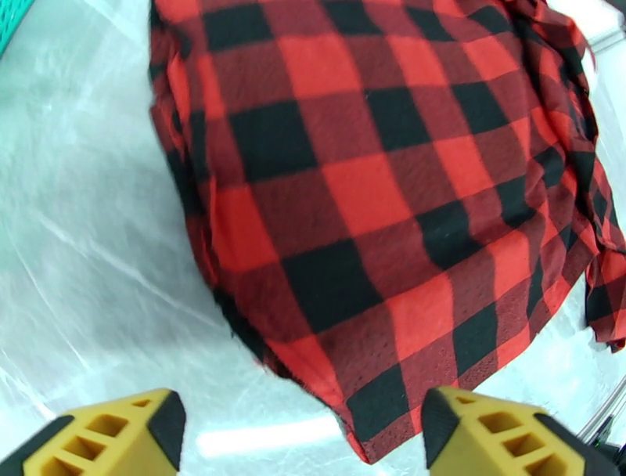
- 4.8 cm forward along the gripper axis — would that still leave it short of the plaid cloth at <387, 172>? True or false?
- True
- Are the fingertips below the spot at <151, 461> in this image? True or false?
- False
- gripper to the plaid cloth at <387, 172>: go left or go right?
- Right
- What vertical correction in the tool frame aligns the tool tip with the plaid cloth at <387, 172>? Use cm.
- Up: 4.0 cm
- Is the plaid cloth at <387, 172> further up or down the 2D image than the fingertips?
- Up
